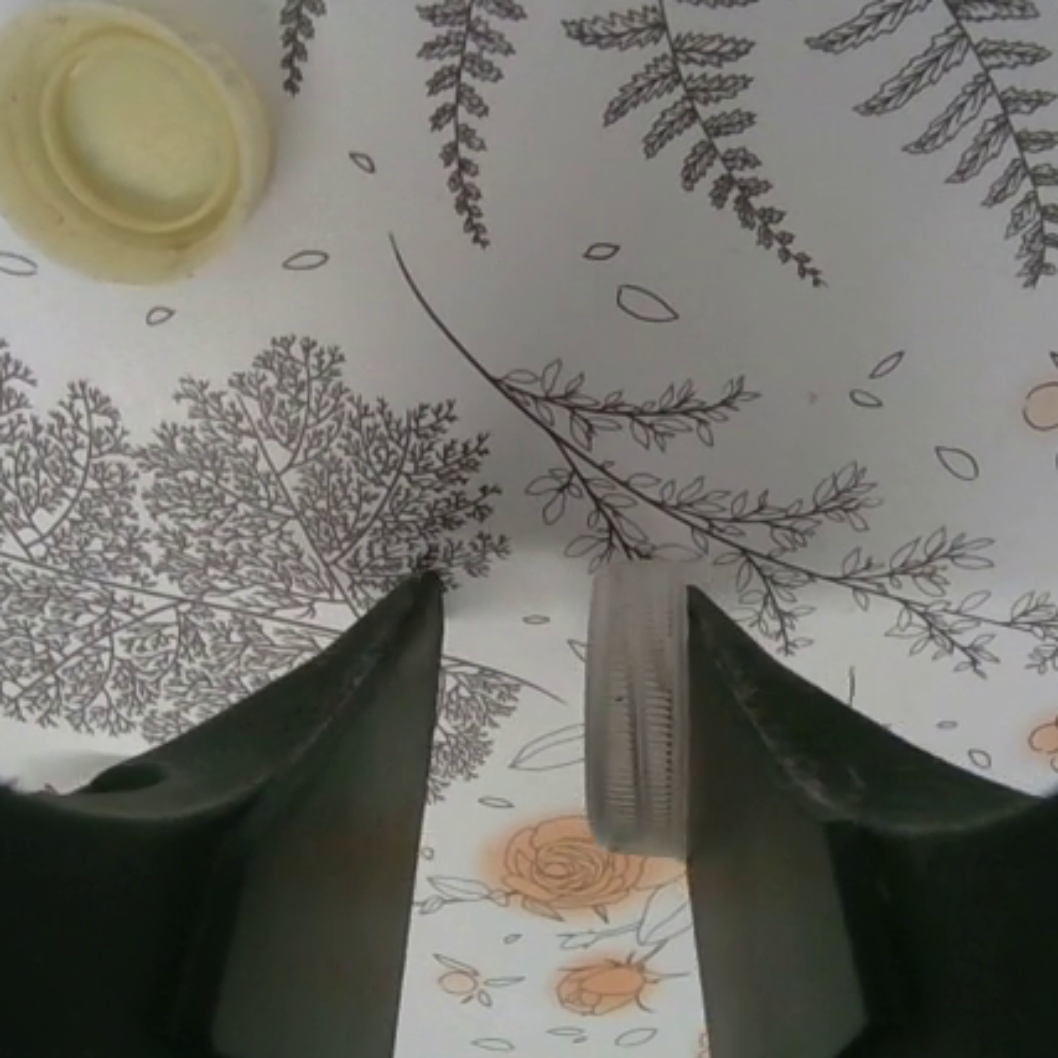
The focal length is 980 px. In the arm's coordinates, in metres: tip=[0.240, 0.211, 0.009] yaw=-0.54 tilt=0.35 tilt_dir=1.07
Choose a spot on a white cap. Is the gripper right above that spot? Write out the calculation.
White cap: pixel (635, 714)
Spot straight below the gripper: (548, 593)
Gap right in the picture ≈ 0.012 m
Gap up in the picture ≈ -0.001 m
Picture right, in the arm's axes = (cos(yaw), sin(yaw)) = (cos(-0.54), sin(-0.54)) = (0.858, -0.514)
Picture up, in the arm's axes = (-sin(yaw), cos(yaw)) = (0.514, 0.858)
Move = gap right × picture right + gap up × picture up = 0.012 × (0.858, -0.514) + (-0.001) × (0.514, 0.858) = (0.010, -0.007) m
Goal = tip + move = (0.240, 0.211) + (0.010, -0.007) = (0.250, 0.204) m
Distance to move = √(0.010² + (-0.007)²) = 0.012 m
Lined up (within 0.02 m)? 0.012 < 0.02, so yes
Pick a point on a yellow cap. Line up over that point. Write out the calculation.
Yellow cap: pixel (122, 139)
Spot straight below the gripper: (548, 593)
Gap right in the picture ≈ -0.050 m
Gap up in the picture ≈ 0.068 m
Picture right, in the arm's axes = (cos(yaw), sin(yaw)) = (cos(-0.54), sin(-0.54)) = (0.858, -0.514)
Picture up, in the arm's axes = (-sin(yaw), cos(yaw)) = (0.514, 0.858)
Move = gap right × picture right + gap up × picture up = -0.050 × (0.858, -0.514) + 0.068 × (0.514, 0.858) = (-0.008, 0.084) m
Goal = tip + move = (0.240, 0.211) + (-0.008, 0.084) = (0.232, 0.295) m
Distance to move = √((-0.008)² + 0.084²) = 0.084 m
Already lined up (within 0.02 m)? 0.084 ≥ 0.02, so no
